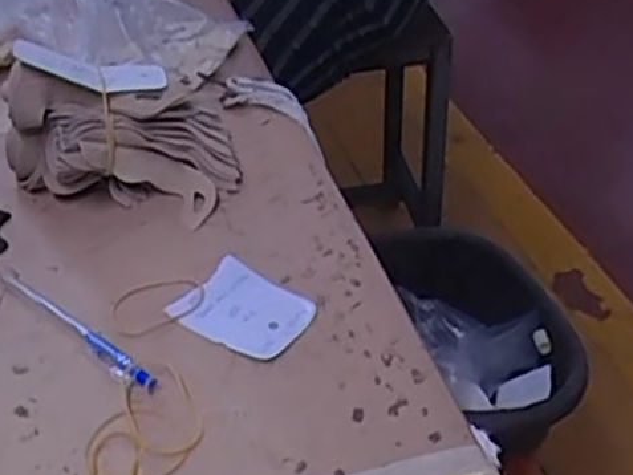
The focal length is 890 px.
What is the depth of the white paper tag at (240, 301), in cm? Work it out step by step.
Opposite edges: (164, 309), (317, 311)
True size ≈ 8.6 cm
Apparent size = √((317 - 164)² + (311 - 309)²) = 153 px
Depth = focal length · true size / apparent size = 890 · 8.6 / 153 = 50.0 cm
